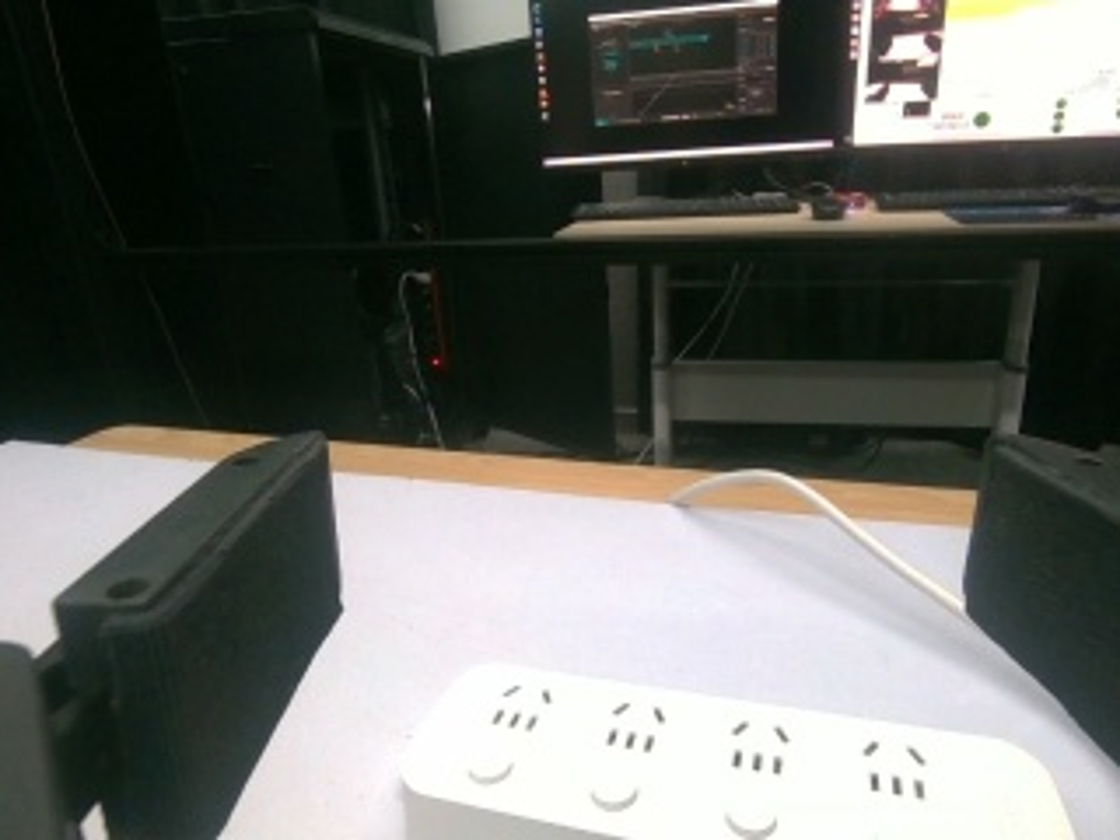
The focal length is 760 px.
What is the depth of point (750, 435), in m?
2.296
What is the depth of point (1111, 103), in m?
1.422
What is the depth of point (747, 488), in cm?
51.9
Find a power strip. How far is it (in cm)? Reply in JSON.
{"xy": [736, 771], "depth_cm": 24.4}
